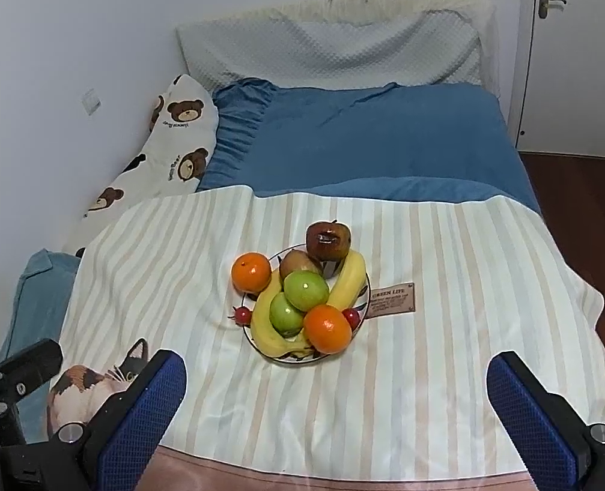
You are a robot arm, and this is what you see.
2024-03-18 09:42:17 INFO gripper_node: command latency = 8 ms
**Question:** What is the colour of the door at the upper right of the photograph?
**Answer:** White

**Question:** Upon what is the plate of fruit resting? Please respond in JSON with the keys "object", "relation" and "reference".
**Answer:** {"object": "plate of fruit", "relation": "on", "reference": "striped fabric"}

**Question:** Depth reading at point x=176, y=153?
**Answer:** about 138.3 cm

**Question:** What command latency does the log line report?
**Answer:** 8 ms

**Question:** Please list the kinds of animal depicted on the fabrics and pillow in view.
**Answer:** Bears and a cat

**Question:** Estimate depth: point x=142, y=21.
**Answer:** about 134.3 cm

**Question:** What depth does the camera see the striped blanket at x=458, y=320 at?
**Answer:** about 44.1 cm

